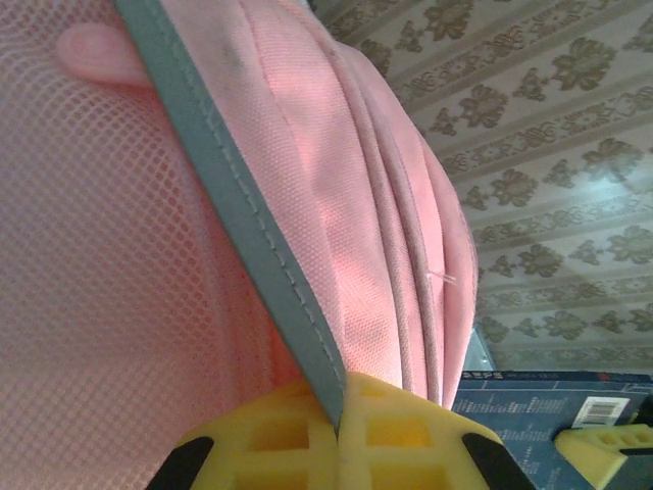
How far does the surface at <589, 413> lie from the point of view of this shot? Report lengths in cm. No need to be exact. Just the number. 28
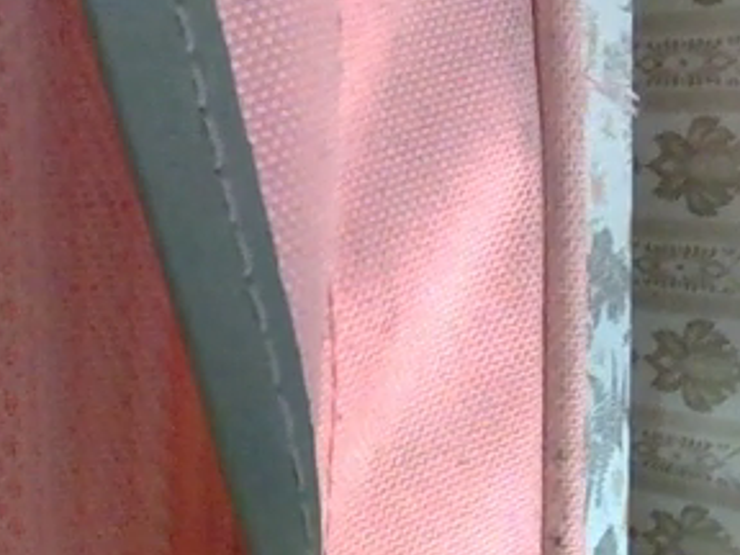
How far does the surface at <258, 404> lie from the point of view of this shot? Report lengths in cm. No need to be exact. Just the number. 7
